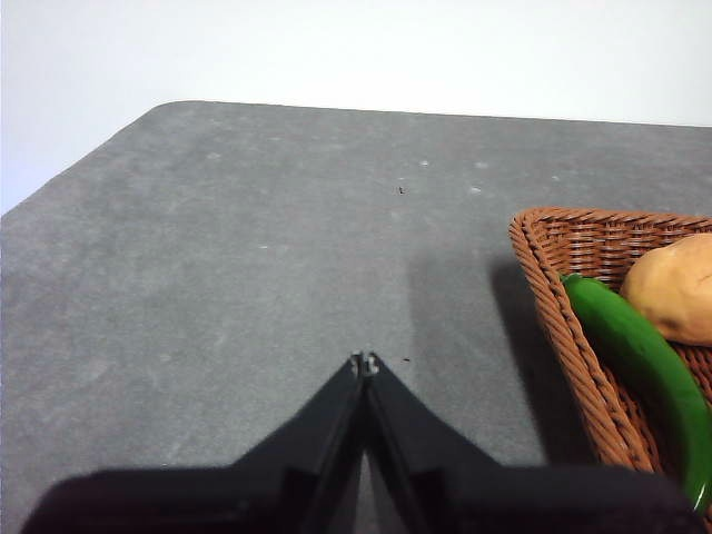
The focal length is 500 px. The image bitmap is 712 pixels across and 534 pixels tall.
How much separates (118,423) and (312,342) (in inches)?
4.40

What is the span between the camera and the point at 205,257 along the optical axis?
383 millimetres

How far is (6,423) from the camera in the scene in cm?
25.0

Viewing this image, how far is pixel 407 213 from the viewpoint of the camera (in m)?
0.465

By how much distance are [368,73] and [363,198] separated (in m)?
0.299

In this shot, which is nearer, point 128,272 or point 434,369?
point 434,369

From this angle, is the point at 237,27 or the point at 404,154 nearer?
the point at 404,154

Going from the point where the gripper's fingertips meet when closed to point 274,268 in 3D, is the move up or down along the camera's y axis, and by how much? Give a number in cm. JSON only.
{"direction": "up", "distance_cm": 2.6}

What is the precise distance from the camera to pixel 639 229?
0.336 meters

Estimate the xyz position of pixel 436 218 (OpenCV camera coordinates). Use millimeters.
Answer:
(66, -44, 457)

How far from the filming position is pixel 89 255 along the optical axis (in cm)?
37.8

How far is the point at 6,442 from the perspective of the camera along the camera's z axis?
240mm

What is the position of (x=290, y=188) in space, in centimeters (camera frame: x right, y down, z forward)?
(-7.2, -7.8, 49.7)

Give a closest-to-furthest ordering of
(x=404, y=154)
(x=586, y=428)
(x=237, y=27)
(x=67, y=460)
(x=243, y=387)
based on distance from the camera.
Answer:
(x=586, y=428) < (x=67, y=460) < (x=243, y=387) < (x=404, y=154) < (x=237, y=27)

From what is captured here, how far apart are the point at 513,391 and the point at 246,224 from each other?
25.8 centimetres

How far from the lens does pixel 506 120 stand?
0.721 m

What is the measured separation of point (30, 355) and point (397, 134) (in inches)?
19.13

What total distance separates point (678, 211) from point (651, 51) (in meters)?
0.317

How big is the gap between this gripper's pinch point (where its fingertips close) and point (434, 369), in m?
0.172

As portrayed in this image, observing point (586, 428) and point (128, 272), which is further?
point (128, 272)

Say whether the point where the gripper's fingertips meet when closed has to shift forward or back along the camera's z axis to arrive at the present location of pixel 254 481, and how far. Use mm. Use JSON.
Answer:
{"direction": "back", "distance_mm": 77}

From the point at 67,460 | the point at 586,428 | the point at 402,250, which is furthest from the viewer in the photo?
the point at 402,250

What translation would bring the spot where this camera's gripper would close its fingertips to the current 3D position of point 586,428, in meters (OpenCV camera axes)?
(0.090, 0.038, 0.072)

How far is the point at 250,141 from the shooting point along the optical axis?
23.73 inches

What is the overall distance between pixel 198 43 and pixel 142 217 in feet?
1.197

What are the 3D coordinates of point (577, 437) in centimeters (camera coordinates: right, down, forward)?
(11.0, 8.8, 26.1)

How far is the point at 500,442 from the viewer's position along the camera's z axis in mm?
256
